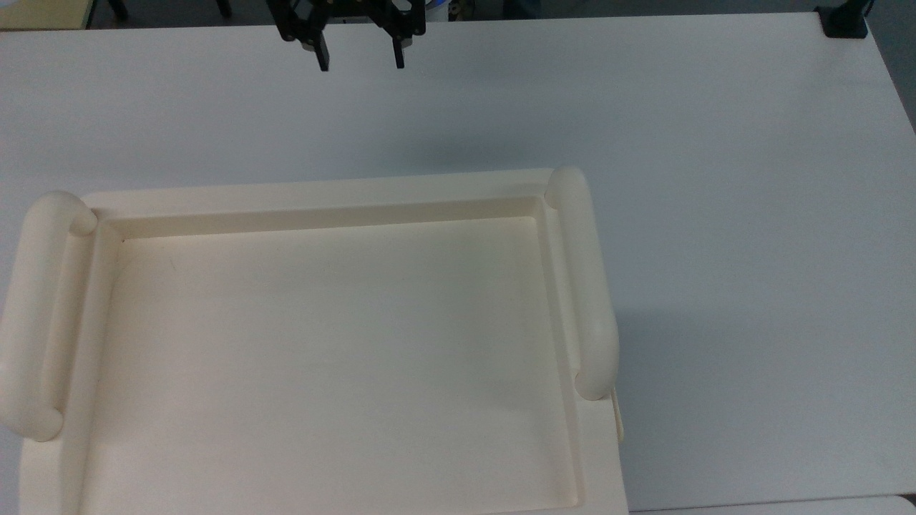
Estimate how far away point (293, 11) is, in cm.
60.2
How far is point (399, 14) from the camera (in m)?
0.61
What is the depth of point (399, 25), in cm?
60.3
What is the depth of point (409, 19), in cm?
58.8
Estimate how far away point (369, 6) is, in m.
0.56
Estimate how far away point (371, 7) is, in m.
0.57
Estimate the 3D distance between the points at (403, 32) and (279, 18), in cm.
11.4
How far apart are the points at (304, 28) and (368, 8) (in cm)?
7.5
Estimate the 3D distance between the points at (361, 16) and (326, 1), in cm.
3.8
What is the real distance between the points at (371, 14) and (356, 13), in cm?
1.6
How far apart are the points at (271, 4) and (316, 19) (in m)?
0.04
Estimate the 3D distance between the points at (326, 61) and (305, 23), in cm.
4.6
